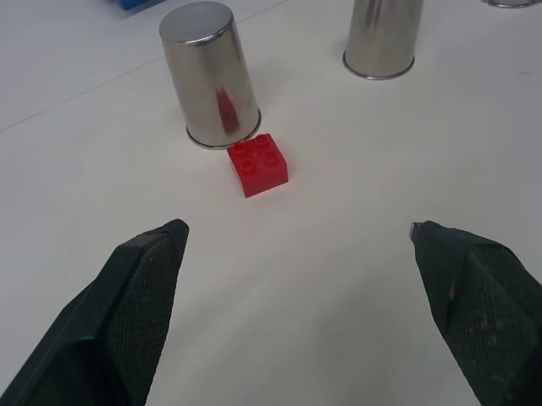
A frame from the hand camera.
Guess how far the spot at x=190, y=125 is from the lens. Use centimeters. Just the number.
24.6
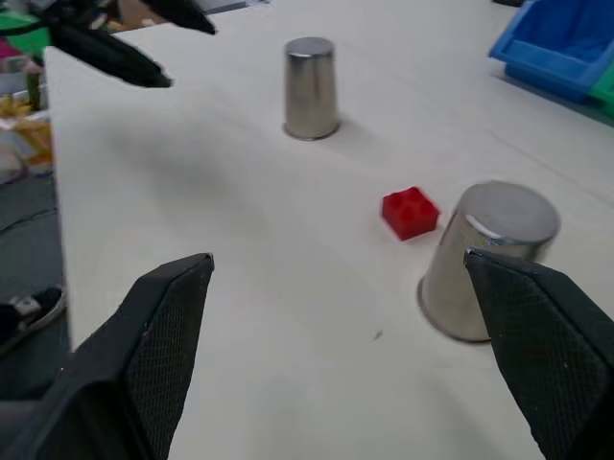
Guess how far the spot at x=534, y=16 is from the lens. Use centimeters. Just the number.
42.6
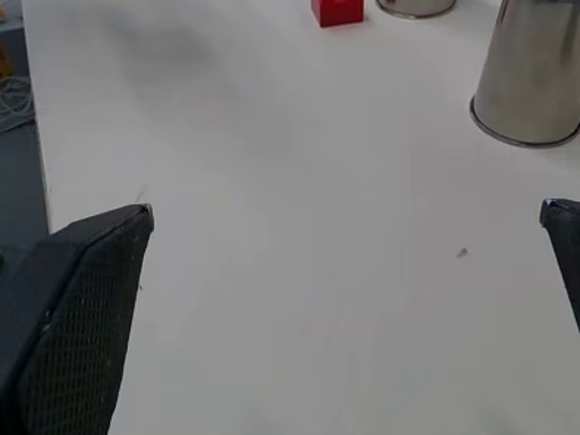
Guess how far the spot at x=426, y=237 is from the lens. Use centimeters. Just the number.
26.4
